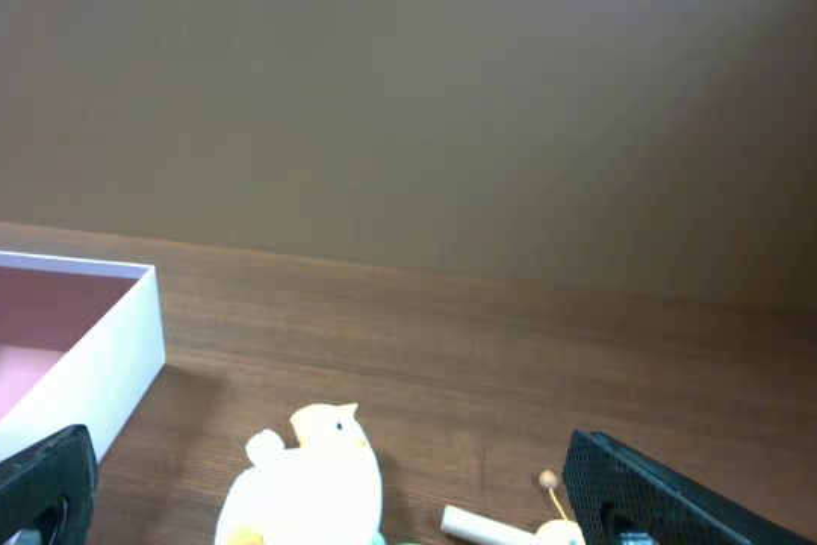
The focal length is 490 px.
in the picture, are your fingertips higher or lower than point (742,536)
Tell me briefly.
In the picture, the fingertips appear higher than point (742,536).
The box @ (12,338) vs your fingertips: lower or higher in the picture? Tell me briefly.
The box @ (12,338) is higher in the picture.
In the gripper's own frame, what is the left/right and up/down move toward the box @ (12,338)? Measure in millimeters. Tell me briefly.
You'd move 288 mm to the left and 156 mm down.
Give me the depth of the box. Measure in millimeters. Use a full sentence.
The distance from the camera to the box is 421 mm.
